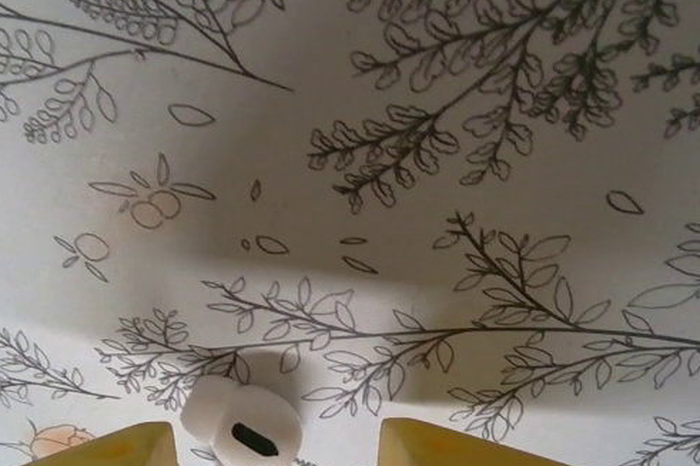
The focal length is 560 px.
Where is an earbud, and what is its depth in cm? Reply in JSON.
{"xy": [253, 429], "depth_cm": 9.5}
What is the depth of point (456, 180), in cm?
7.8
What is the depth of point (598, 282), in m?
0.08
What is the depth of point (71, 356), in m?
0.11
